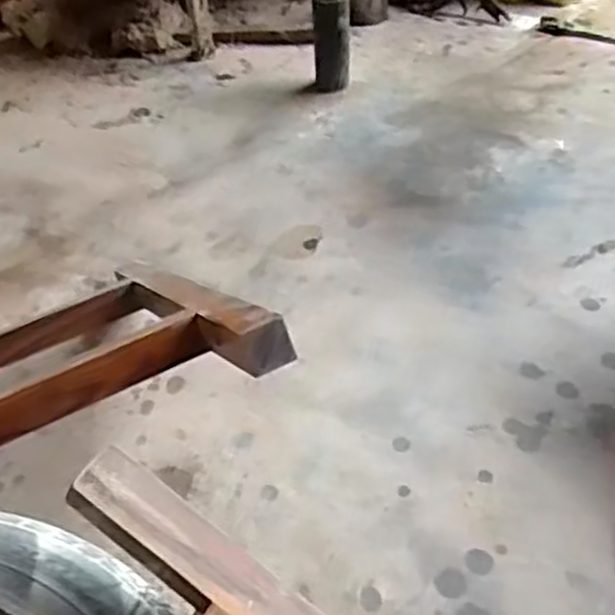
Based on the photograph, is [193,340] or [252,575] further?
[193,340]

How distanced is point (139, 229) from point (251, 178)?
0.205 metres

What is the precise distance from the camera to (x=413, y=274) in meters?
1.069

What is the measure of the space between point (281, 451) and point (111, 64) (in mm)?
1041

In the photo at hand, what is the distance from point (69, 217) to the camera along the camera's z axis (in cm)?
117.8

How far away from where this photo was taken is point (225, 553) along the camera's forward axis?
0.502 meters

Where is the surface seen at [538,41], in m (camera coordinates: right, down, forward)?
(0.467, -0.539, 1.523)

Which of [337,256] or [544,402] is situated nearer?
[544,402]

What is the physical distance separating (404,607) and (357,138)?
32.07 inches

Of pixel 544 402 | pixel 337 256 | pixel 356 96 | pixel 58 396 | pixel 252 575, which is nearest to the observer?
pixel 252 575

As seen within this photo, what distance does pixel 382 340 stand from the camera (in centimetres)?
97.3

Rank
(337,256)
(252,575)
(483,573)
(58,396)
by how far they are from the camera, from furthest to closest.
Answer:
(337,256)
(483,573)
(58,396)
(252,575)

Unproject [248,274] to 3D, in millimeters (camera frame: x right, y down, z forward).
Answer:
(-85, -47, 1080)

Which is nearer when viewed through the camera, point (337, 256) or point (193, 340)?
point (193, 340)

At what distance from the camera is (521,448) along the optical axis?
33.66 inches

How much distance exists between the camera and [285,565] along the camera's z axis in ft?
2.523

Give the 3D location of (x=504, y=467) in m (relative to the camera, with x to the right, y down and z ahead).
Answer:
(0.216, 0.175, 0.836)

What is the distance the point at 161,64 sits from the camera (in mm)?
1560

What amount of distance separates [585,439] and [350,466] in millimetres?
267

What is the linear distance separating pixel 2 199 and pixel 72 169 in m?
0.126

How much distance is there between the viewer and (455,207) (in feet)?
3.820

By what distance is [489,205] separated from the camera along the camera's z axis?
3.825 feet

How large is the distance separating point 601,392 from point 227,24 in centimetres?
115.1
